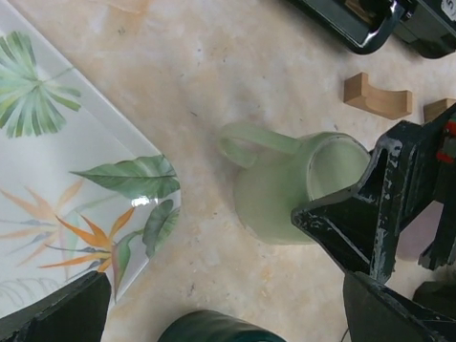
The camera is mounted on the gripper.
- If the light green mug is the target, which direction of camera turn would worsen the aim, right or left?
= left
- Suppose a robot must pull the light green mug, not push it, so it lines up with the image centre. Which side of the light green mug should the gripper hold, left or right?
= left
